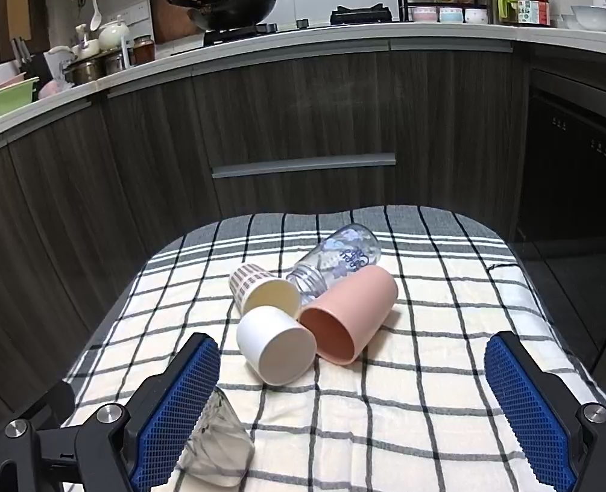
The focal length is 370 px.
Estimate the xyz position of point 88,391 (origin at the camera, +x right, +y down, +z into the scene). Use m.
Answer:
(-0.267, 0.176, 0.376)

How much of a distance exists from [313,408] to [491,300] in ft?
0.826

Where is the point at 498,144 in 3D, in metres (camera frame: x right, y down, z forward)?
(0.571, -0.301, 0.960)

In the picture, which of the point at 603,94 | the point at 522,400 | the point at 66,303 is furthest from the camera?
the point at 66,303

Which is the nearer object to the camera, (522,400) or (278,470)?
(522,400)

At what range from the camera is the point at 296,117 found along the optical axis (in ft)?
3.400

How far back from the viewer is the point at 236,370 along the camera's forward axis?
0.390 meters

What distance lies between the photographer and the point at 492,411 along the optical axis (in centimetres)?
28.6

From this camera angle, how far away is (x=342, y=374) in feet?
1.192

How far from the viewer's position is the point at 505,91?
0.871m

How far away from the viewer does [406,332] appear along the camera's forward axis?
400mm

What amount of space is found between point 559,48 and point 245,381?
90.0 cm

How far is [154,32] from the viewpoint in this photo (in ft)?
4.663

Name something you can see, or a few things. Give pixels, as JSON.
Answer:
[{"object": "glass cup", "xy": [220, 445]}]

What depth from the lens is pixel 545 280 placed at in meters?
0.856

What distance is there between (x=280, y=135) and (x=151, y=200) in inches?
21.79

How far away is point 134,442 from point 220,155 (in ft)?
3.744

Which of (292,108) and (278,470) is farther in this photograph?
(292,108)
